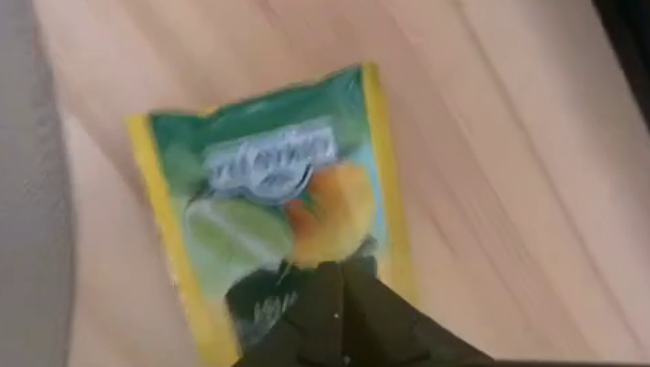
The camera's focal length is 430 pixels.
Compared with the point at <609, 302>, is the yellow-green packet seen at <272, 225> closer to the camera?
yes

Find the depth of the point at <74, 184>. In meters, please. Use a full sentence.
The depth of the point at <74, 184> is 0.107 meters.

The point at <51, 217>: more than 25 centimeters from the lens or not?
no

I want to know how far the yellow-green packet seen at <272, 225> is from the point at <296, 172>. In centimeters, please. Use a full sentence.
The real-world distance between the yellow-green packet seen at <272, 225> and the point at <296, 172> is approximately 1.5 centimeters.

